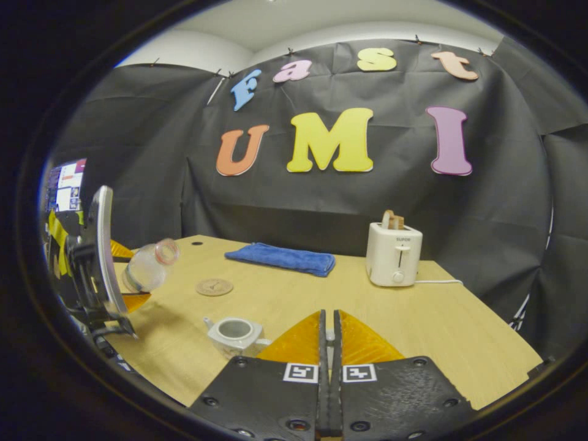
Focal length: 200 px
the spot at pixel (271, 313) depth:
0.337 metres
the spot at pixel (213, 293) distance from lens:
0.397 metres
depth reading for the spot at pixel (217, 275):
0.507 metres
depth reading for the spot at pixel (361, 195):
0.675 metres
